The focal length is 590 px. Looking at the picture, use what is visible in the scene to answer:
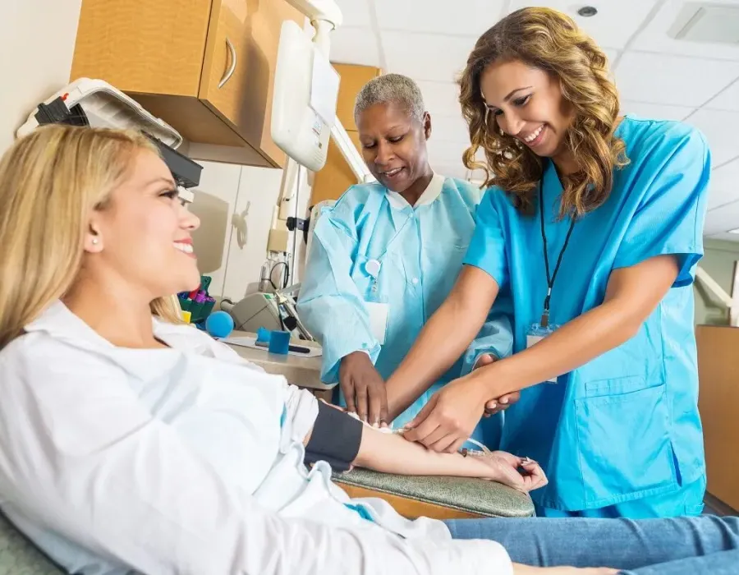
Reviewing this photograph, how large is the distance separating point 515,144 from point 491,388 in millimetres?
599

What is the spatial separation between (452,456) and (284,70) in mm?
1070

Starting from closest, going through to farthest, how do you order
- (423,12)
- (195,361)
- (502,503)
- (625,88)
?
(195,361) < (502,503) < (423,12) < (625,88)

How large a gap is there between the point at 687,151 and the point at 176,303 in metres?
1.00

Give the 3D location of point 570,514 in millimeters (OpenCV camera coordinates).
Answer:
(382, 432, 1128)

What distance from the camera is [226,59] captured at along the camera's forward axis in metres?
1.53

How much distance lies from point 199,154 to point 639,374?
5.36ft

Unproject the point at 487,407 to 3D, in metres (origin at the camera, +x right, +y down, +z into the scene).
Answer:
(0.22, 0.23, 1.11)

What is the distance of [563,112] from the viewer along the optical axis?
3.92ft

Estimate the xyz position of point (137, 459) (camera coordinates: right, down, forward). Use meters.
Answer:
(-0.23, 0.17, 0.58)

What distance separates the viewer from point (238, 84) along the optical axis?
5.39 feet

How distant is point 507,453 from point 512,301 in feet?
1.19

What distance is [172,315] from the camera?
1034 millimetres

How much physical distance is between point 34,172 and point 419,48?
307cm

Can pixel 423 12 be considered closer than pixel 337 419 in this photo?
No

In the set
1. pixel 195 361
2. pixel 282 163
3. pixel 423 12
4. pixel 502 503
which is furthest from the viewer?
pixel 423 12

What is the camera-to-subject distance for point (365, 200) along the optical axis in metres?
1.65

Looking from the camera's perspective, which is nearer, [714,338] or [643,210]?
[643,210]

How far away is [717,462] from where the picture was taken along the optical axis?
3.73 m

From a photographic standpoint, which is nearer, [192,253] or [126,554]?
[126,554]

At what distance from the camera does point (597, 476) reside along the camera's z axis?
1101 mm

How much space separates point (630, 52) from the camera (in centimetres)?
328

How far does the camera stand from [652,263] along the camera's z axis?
1.09 metres
